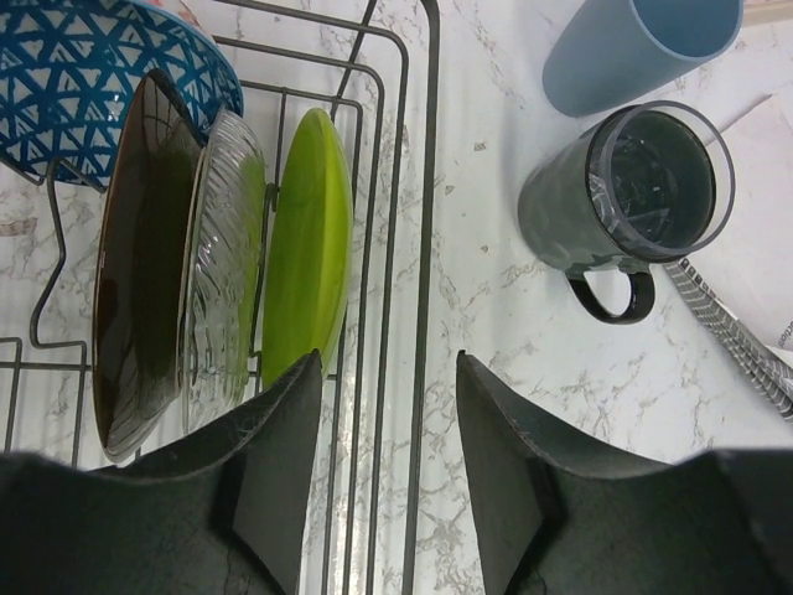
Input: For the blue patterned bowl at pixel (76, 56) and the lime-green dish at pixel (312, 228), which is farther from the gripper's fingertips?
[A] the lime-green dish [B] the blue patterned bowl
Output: B
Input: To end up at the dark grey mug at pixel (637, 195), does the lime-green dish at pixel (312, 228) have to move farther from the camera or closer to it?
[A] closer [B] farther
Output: B
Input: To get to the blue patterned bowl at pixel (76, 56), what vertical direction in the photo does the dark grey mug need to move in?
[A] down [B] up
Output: B
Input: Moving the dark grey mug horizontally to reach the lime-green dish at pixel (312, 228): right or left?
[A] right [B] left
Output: B
